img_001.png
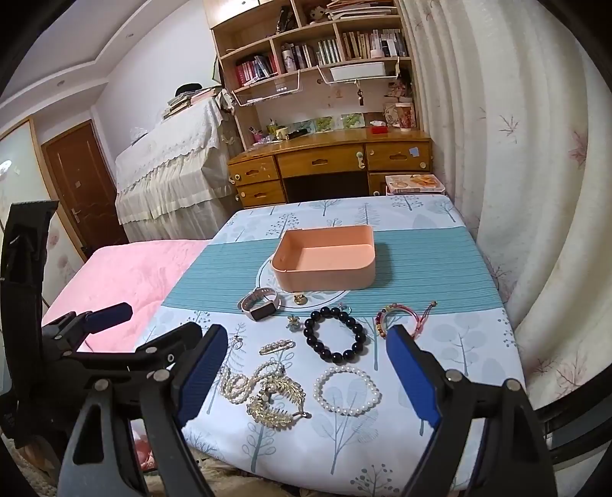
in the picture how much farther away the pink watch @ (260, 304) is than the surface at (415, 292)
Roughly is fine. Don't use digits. Six centimetres
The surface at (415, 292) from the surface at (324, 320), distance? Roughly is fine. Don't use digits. Fifteen centimetres
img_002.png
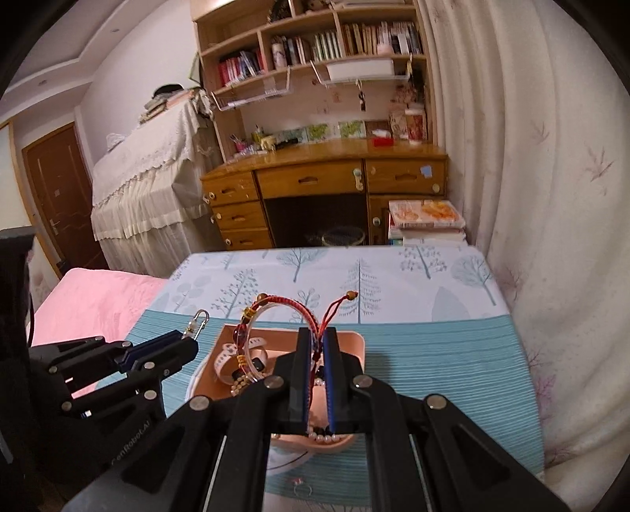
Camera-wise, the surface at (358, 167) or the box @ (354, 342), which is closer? The box @ (354, 342)
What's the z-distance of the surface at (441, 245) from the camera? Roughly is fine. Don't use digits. Sixty-eight centimetres
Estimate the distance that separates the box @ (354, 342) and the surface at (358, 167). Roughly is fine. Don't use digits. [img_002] Eighty-three centimetres
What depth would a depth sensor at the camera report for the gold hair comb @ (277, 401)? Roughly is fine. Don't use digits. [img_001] Twenty-five centimetres
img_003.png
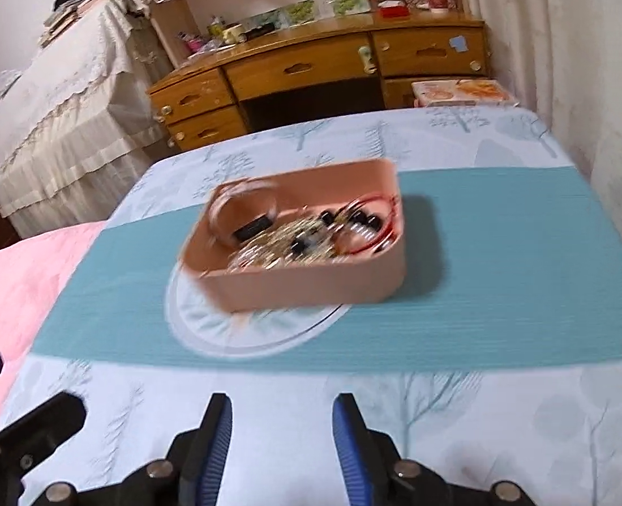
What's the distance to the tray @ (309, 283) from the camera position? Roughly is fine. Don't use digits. Twenty-four centimetres
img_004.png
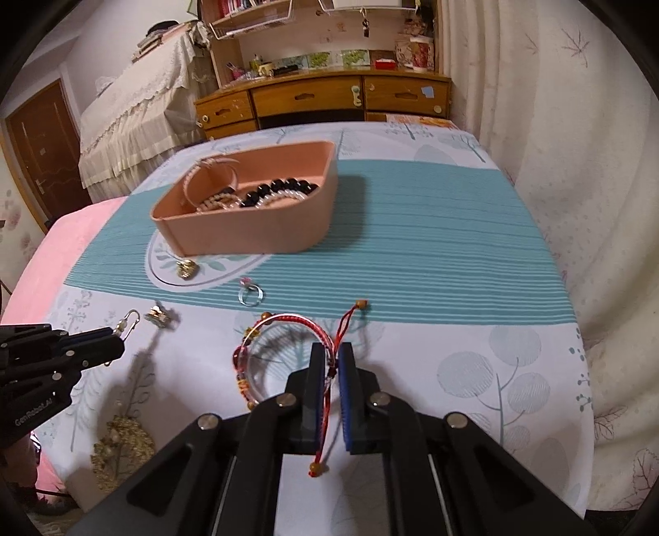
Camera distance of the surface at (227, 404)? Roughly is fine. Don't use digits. Thirteen centimetres
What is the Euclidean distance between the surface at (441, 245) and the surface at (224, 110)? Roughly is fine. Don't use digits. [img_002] One hundred twenty-seven centimetres
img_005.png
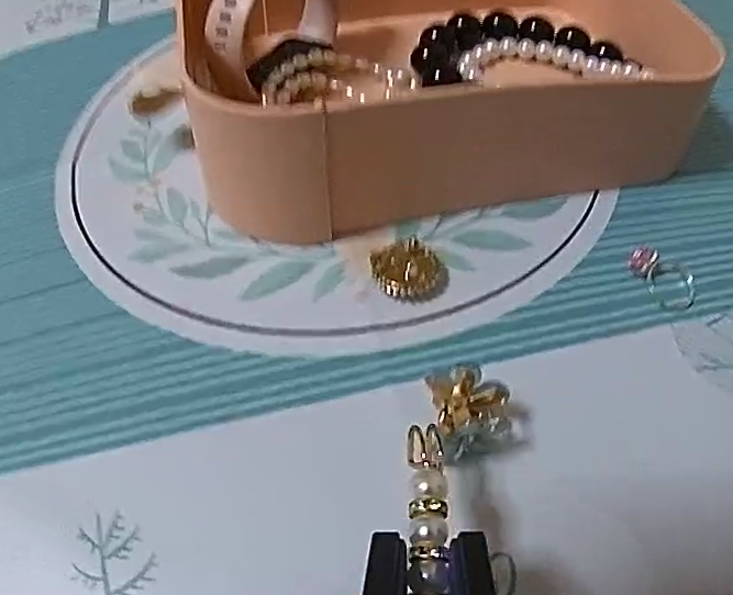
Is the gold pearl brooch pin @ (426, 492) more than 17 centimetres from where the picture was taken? No
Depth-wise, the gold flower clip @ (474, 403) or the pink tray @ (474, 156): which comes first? The gold flower clip
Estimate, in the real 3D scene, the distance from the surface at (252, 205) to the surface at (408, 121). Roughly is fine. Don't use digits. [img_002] Eighty-six centimetres
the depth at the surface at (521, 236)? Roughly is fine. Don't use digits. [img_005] Twenty centimetres
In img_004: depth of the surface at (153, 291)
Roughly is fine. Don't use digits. Twenty centimetres
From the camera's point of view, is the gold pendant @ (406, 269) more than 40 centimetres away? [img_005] No
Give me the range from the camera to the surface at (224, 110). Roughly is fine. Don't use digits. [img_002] One hundred five centimetres
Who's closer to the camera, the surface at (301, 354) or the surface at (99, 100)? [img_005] The surface at (301, 354)
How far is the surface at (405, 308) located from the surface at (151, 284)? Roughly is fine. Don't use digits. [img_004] Twenty-three centimetres
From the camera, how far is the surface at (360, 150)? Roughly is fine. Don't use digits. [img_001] One hundred seven centimetres
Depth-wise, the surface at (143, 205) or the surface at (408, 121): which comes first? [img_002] The surface at (408, 121)
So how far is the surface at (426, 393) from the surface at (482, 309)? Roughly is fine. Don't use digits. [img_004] Seven centimetres
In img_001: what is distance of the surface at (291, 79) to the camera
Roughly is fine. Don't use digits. One hundred twenty-two centimetres
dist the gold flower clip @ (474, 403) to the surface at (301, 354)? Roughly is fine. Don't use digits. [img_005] Five centimetres
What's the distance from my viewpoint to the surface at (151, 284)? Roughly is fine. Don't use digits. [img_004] Twenty centimetres
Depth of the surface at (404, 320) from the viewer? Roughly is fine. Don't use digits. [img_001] Thirty-one centimetres
